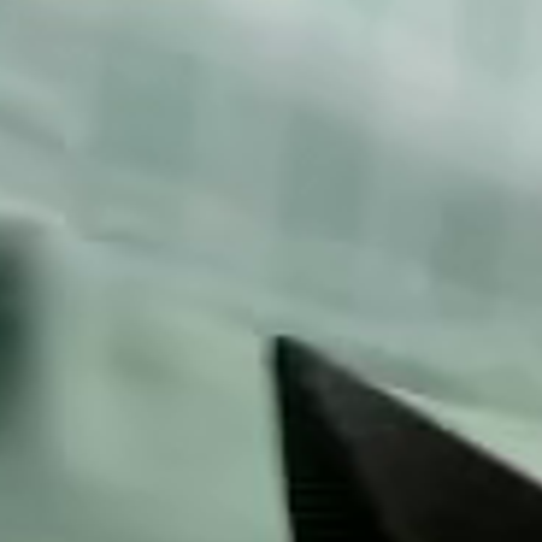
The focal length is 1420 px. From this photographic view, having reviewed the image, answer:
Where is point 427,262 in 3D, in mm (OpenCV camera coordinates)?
(52, -3, 489)

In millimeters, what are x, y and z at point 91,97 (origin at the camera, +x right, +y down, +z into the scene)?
(-49, -48, 387)

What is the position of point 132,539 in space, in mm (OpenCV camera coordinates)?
(-38, 74, 395)

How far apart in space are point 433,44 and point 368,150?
0.05 metres

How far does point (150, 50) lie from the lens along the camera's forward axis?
403 mm

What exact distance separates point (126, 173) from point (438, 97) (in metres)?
0.14

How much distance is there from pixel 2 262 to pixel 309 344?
117mm

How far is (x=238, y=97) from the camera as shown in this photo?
1.400ft

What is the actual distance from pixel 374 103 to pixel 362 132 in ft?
0.04

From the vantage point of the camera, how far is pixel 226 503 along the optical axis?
42.2cm

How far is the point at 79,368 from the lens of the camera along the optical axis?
380 mm

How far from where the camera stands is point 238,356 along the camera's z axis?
0.42 metres

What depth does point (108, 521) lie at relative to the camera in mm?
389

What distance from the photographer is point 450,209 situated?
19.60 inches

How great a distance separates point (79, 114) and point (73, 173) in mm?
17

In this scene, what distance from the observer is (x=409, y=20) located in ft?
1.59

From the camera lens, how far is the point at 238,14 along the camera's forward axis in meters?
0.43

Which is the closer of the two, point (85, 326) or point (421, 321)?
point (85, 326)

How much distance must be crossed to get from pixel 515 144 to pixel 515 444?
0.354 feet

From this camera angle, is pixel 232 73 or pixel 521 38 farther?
pixel 521 38
